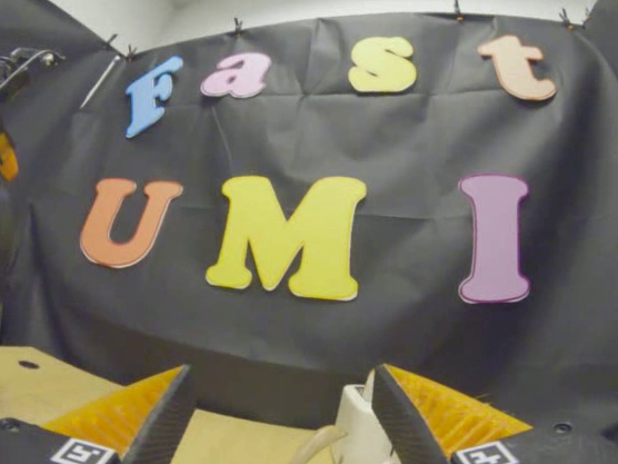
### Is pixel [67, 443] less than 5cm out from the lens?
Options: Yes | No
No

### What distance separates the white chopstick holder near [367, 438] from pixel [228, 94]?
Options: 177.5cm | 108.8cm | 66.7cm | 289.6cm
108.8cm

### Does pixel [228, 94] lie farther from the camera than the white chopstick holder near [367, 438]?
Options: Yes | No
Yes

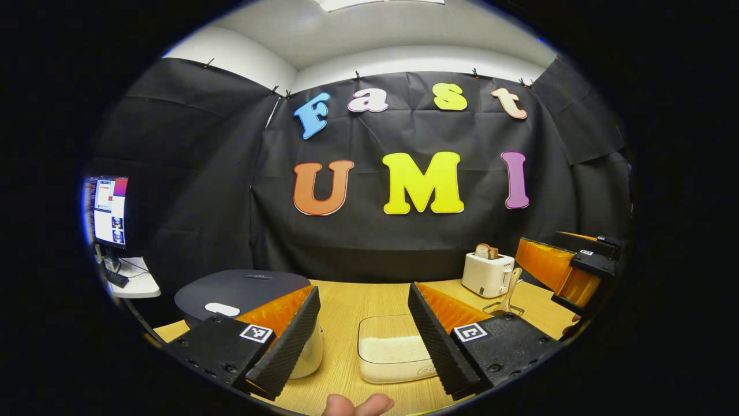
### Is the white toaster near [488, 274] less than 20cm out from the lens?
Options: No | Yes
No

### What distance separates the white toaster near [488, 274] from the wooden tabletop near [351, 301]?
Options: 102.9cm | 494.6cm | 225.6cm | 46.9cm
46.9cm

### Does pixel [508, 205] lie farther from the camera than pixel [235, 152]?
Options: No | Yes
No

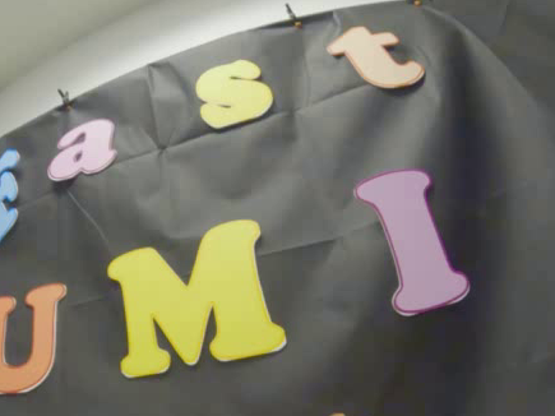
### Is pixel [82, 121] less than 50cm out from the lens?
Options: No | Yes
No

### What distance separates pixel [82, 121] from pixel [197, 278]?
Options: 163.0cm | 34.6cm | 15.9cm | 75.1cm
75.1cm

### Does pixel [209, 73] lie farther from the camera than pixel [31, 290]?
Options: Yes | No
Yes

